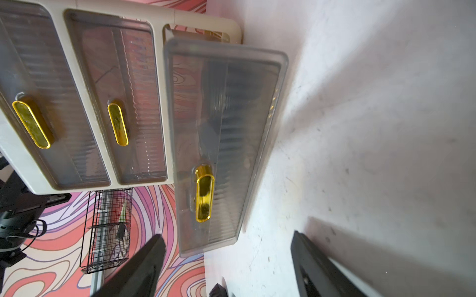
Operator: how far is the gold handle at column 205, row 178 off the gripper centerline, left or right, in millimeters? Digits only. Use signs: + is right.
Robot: -19
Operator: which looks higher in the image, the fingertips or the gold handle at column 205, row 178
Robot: the gold handle at column 205, row 178
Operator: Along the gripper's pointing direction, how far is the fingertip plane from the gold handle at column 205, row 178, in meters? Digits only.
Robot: 0.037
